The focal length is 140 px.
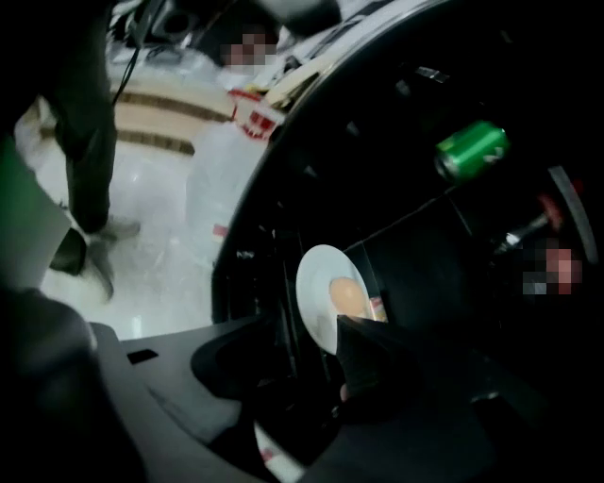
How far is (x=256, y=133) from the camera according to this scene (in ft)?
0.808

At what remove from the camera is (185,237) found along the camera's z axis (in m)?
0.412

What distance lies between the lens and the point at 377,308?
28.3cm

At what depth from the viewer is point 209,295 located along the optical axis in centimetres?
43.0

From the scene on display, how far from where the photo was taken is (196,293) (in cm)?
40.2

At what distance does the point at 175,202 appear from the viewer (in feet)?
1.244
